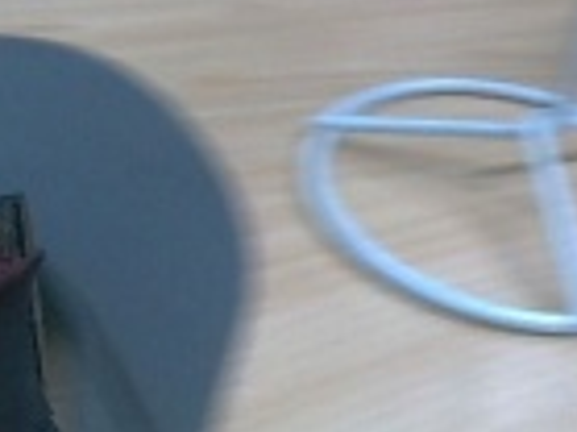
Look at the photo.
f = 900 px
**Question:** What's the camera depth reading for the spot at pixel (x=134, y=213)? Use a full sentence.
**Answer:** The camera sees the spot at pixel (x=134, y=213) at a depth of 23.1 cm.

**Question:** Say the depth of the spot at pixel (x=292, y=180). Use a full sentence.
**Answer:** The spot at pixel (x=292, y=180) lies at roughly 29.5 cm from the camera.

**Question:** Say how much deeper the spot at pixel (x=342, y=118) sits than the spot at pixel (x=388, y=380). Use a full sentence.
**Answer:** The depth gap between the spot at pixel (x=388, y=380) and the farther spot at pixel (x=342, y=118) is 8.0 cm.

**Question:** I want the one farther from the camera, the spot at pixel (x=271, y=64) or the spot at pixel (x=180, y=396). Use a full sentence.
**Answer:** In this photo, of the spot at pixel (x=271, y=64) and the spot at pixel (x=180, y=396), the more distant one is the spot at pixel (x=271, y=64).

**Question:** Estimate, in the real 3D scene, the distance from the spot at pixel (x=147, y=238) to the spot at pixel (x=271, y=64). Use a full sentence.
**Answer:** The 3D distance between the spot at pixel (x=147, y=238) and the spot at pixel (x=271, y=64) comes to 14.6 cm.

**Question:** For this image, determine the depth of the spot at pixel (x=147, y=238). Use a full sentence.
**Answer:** Seen from the camera, the spot at pixel (x=147, y=238) lies at a depth of 22.7 cm.

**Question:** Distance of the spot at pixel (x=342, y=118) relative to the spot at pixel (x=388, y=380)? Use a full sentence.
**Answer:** From the spot at pixel (x=388, y=380) to the spot at pixel (x=342, y=118) it is 11.0 cm.

